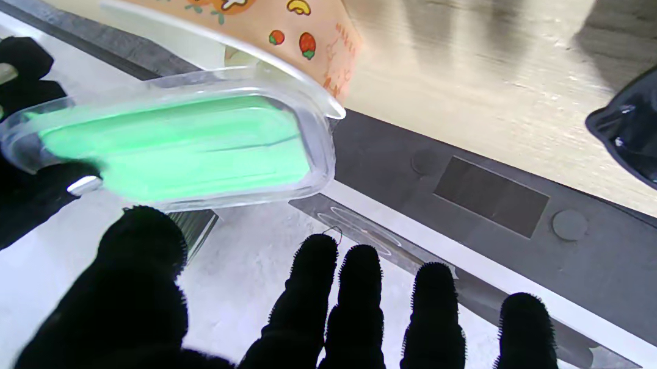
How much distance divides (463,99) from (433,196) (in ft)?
0.69

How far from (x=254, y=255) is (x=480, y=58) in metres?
0.40

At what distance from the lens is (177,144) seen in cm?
17.6

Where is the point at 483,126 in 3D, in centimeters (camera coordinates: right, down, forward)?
(12.3, -4.6, 27.2)

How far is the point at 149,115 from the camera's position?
0.16 metres

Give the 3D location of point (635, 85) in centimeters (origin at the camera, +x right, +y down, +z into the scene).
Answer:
(8.9, -2.9, 10.0)

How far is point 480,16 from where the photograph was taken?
0.15m

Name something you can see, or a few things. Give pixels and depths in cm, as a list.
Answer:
- lid (177, 145): 17.6 cm
- paper food container (263, 14): 16.6 cm

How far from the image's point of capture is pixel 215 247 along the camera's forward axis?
0.52m

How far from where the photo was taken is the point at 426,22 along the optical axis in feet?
0.56

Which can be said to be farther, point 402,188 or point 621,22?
point 402,188

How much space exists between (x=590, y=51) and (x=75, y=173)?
0.26m

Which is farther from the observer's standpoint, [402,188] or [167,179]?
[402,188]

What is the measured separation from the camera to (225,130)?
0.552ft

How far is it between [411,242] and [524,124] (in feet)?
0.74

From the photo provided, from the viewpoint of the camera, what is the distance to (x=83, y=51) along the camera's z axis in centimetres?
63.5

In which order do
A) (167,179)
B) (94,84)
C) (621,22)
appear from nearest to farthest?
1. (621,22)
2. (167,179)
3. (94,84)

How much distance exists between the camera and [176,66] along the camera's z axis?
58.1 cm
